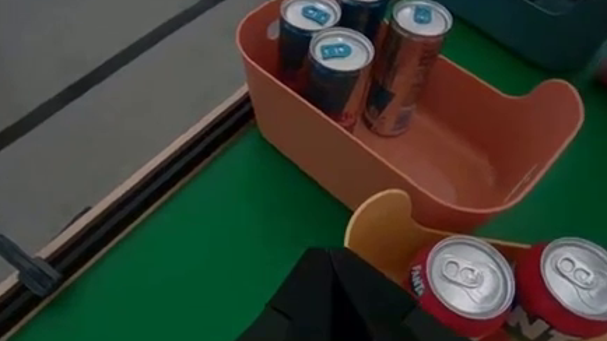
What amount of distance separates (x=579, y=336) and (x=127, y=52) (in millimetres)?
1810

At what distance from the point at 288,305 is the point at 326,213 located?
0.37 meters

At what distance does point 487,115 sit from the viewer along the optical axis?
464 mm

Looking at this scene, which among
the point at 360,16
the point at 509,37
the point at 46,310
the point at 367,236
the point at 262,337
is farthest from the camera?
the point at 509,37

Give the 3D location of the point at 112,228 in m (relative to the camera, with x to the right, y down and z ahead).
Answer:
(-0.174, 0.053, 0.401)

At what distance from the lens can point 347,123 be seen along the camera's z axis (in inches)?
16.54

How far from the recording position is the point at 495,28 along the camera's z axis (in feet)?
1.94

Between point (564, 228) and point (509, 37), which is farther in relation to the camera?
point (509, 37)

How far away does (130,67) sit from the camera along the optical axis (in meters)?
1.71

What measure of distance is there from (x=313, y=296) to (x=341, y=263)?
0.060 ft

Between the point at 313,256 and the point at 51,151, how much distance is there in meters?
1.60

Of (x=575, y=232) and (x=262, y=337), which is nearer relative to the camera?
(x=262, y=337)

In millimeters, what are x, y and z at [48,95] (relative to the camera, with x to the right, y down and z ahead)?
(-923, -271, 1595)

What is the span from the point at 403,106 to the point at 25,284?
1.240ft

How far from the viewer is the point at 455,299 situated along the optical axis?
0.27 m

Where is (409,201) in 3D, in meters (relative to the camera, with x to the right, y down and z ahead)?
(0.075, 0.023, 0.329)

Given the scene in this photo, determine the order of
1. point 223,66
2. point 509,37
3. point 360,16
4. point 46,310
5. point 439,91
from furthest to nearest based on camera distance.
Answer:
1. point 223,66
2. point 509,37
3. point 439,91
4. point 360,16
5. point 46,310

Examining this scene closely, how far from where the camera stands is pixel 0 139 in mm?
1470

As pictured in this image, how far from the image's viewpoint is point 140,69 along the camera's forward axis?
67.42 inches

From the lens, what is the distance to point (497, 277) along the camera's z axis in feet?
0.91

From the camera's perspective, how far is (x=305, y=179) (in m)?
0.46

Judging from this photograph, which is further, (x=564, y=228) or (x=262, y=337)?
(x=564, y=228)

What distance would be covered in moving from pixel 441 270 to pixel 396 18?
0.760ft
